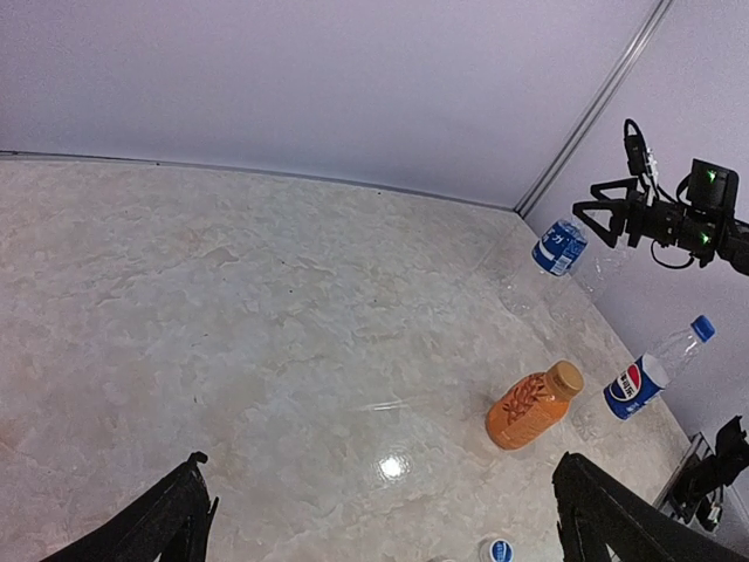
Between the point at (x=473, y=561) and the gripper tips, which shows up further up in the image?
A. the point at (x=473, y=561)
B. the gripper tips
B. the gripper tips
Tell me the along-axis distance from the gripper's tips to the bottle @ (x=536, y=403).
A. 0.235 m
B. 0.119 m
A. 0.235 m
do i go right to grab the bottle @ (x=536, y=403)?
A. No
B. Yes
B. Yes
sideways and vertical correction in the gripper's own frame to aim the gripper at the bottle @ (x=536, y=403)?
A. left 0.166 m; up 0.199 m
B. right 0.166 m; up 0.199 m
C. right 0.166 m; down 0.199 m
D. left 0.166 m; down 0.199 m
C. right 0.166 m; down 0.199 m
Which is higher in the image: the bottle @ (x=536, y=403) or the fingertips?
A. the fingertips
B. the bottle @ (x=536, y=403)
B. the bottle @ (x=536, y=403)
